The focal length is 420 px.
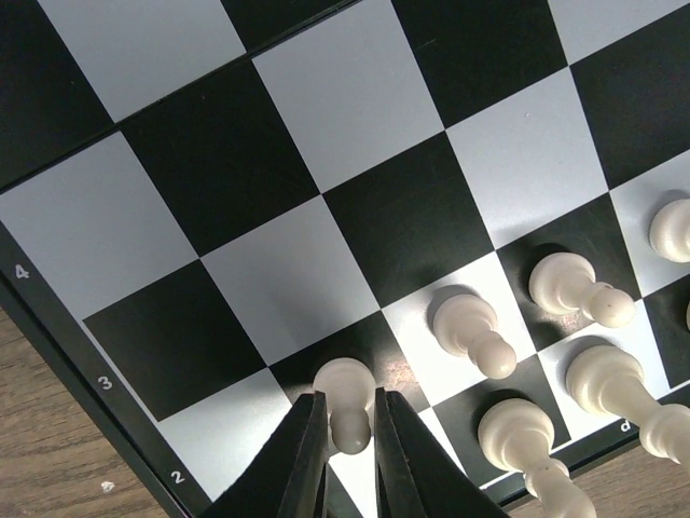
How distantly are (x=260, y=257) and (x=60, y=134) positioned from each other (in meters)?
0.049

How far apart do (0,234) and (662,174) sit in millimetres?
155

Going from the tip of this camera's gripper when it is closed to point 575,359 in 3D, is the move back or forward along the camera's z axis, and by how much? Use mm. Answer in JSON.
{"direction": "forward", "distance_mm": 18}

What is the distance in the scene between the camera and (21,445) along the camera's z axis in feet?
0.395

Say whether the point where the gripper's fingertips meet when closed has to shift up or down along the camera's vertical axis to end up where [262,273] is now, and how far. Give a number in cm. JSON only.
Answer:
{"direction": "up", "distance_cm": 3.2}

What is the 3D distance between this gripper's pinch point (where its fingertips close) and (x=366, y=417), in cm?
0.4

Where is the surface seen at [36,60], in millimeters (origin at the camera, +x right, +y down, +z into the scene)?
(-63, -40, 84)

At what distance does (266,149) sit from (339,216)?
0.86 inches

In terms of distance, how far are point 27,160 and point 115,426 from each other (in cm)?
6.5

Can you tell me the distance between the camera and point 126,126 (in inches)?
3.49

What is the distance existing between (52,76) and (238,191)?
0.043m

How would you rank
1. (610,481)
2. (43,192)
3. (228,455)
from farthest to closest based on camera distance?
(610,481) > (228,455) > (43,192)

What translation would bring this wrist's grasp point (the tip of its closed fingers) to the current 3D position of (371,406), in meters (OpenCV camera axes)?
(0.005, 0.001, 0.009)

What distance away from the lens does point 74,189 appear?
9.1 cm

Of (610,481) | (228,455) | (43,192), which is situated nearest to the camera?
(43,192)

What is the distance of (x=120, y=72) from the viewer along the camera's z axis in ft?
0.282

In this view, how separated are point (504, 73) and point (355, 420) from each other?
0.273ft

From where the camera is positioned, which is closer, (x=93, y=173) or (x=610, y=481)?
(x=93, y=173)

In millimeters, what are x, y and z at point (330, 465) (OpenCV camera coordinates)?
(-5, 55, 114)

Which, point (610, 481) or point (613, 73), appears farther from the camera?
point (610, 481)

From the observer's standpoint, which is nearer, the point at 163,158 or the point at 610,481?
the point at 163,158

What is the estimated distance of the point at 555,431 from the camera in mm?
119

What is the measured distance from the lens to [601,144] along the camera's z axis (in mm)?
100

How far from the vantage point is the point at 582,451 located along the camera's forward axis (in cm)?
12.2

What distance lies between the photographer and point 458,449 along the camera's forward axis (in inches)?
4.61

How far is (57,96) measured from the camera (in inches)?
3.38

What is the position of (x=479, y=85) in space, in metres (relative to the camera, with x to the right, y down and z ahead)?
(0.029, -0.040, 0.094)
